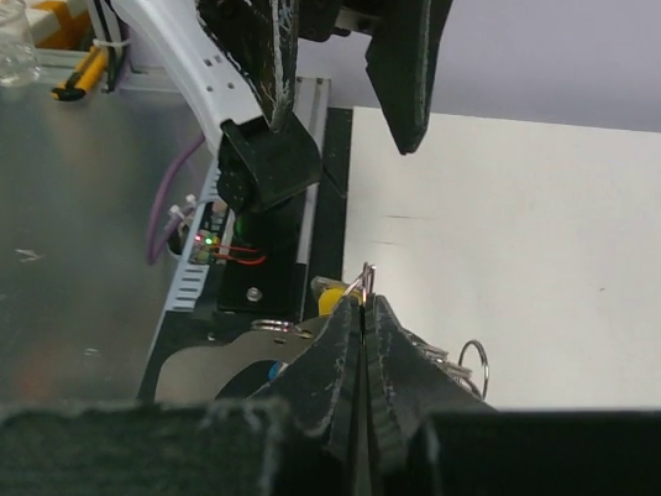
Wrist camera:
real distance the spot at (181, 379) to the spot at (472, 354) - 10 inches
real distance the spot at (601, 204) to the spot at (283, 12) - 22 inches
real distance the spot at (507, 270) to the spot at (24, 43) - 27 inches
distance camera to the spot at (652, 158) - 27 inches
deeper object, the spot at (24, 43) vs the spot at (601, 204) - The spot at (24, 43)
